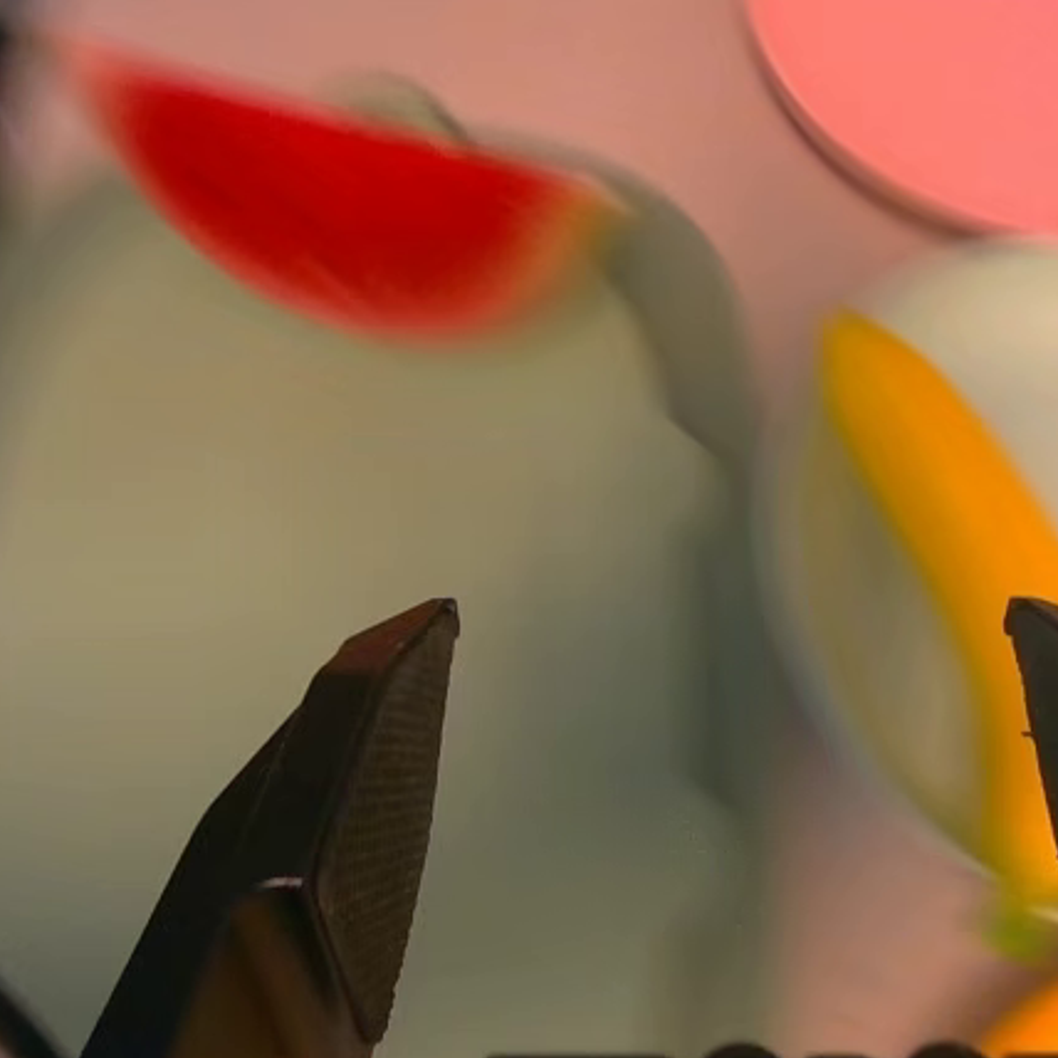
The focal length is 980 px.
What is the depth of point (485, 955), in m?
0.23
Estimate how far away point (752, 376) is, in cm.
28.2
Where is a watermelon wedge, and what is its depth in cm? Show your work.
Location: (386, 231)
Endpoints: (123, 159), (567, 280)
Size in pixels = sqrt((567 - 123)**2 + (280 - 159)**2) = 460 px
Physical size ~ 11.6 cm
Distance = focal length * physical size / size in pixels = 980 * 11.6 / 460 = 24.7 cm
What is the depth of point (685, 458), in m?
0.27
